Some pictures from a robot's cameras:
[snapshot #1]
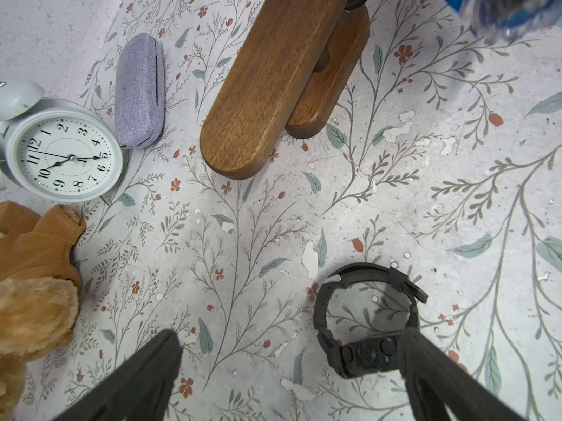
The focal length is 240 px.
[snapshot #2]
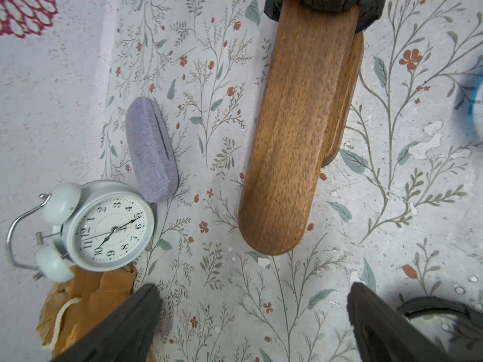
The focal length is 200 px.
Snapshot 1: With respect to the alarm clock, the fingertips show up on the right side of the frame.
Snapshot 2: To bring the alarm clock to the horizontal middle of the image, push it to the right.
